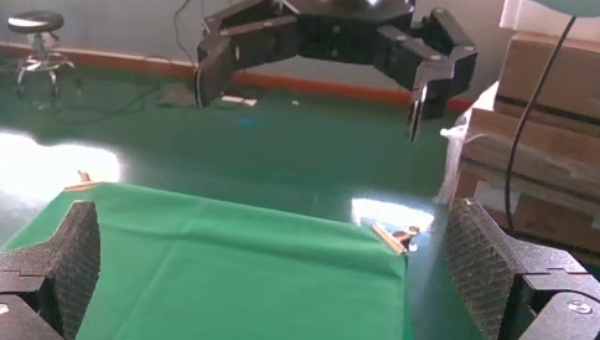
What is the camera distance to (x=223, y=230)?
2.649 ft

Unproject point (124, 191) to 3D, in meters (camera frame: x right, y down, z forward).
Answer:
(-0.292, 0.036, 0.870)

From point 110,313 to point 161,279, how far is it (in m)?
0.085

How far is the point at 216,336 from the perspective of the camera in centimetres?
62.5

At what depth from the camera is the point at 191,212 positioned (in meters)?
0.839

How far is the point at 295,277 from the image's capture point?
28.91 inches

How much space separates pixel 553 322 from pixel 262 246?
69.3cm

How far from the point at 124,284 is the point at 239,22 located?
0.454m

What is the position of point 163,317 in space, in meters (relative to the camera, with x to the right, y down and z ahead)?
(-0.168, 0.180, 0.640)

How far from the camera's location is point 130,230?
783mm

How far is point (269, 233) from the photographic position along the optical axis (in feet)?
2.664

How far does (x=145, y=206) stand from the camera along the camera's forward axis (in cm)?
84.4

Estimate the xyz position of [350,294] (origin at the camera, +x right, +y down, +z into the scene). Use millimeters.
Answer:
(64, 165, 718)

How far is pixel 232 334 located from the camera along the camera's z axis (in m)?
0.631

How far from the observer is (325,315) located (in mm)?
678

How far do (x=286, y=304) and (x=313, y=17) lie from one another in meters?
0.435

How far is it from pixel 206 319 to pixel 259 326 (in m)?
0.066
